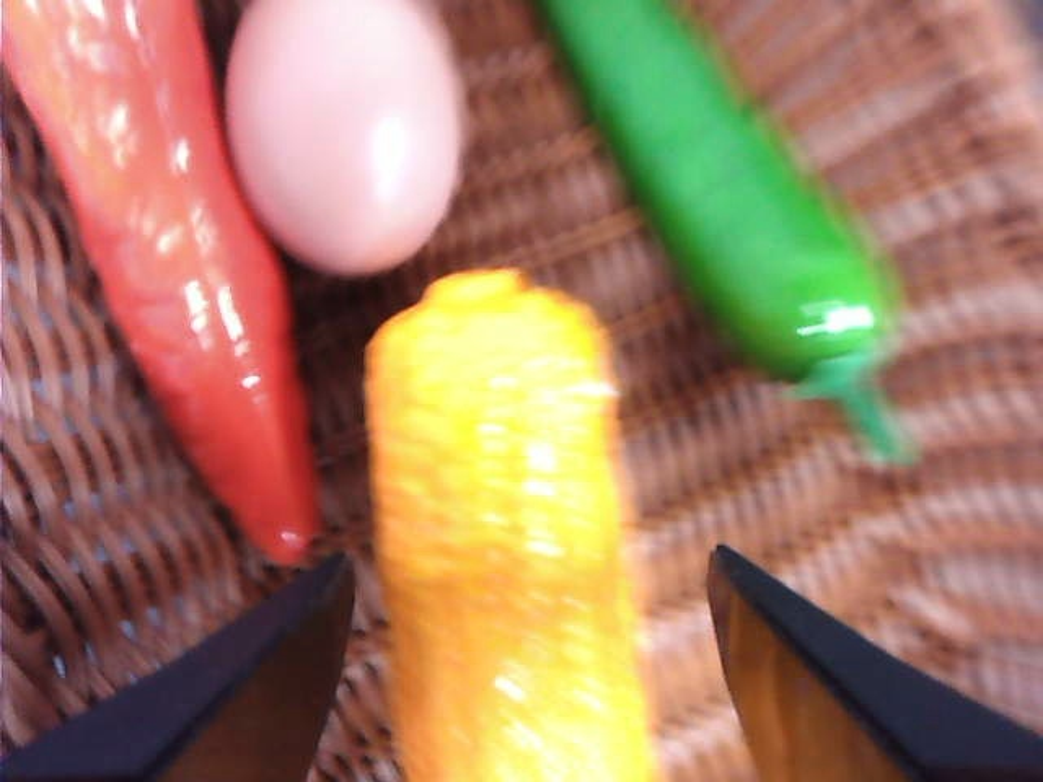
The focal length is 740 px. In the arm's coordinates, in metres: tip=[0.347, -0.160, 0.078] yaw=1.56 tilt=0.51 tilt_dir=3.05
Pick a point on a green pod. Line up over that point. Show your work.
Green pod: at (734, 214)
Spot straight below the gripper: (539, 569)
Error right in the picture ≈ 0.038 m
Error up in the picture ≈ 0.065 m
Picture right, in the arm's axes = (cos(yaw), sin(yaw)) = (cos(1.56), sin(1.56)) = (0.011, 1.000)
Picture up, in the arm's axes = (-sin(yaw), cos(yaw)) = (-1.000, 0.011)
Move = error right * picture right + error up * picture up = 0.038 * (0.011, 1.000) + 0.065 * (-1.000, 0.011) = (-0.065, 0.039) m
Goal = tip + move = (0.347, -0.160) + (-0.065, 0.039) = (0.282, -0.121) m
Distance to move = sqrt((-0.065)^2 + 0.039^2) = 0.076 m
Lined up already (within 0.02 m)? 0.076 >= 0.02, so no
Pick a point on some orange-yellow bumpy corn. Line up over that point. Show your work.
Orange-yellow bumpy corn: at (507, 540)
Spot straight below the gripper: (539, 569)
Error right in the picture ≈ -0.005 m
Error up in the picture ≈ 0.005 m
Picture right, in the arm's axes = (cos(yaw), sin(yaw)) = (cos(1.56), sin(1.56)) = (0.011, 1.000)
Picture up, in the arm's axes = (-sin(yaw), cos(yaw)) = (-1.000, 0.011)
Move = error right * picture right + error up * picture up = -0.005 * (0.011, 1.000) + 0.005 * (-1.000, 0.011) = (-0.005, -0.005) m
Goal = tip + move = (0.347, -0.160) + (-0.005, -0.005) = (0.342, -0.165) m
Distance to move = sqrt((-0.005)^2 + (-0.005)^2) = 0.007 m
Lined up already (within 0.02 m)? 0.007 < 0.02, so yes
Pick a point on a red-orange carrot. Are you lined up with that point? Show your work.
Red-orange carrot: at (181, 245)
Spot straight below the gripper: (539, 569)
Error right in the picture ≈ -0.063 m
Error up in the picture ≈ 0.056 m
Picture right, in the arm's axes = (cos(yaw), sin(yaw)) = (cos(1.56), sin(1.56)) = (0.011, 1.000)
Picture up, in the arm's axes = (-sin(yaw), cos(yaw)) = (-1.000, 0.011)
Move = error right * picture right + error up * picture up = -0.063 * (0.011, 1.000) + 0.056 * (-1.000, 0.011) = (-0.057, -0.062) m
Goal = tip + move = (0.347, -0.160) + (-0.057, -0.062) = (0.290, -0.222) m
Distance to move = sqrt((-0.057)^2 + (-0.062)^2) = 0.084 m
Lined up (within 0.02 m)? 0.084 >= 0.02, so no
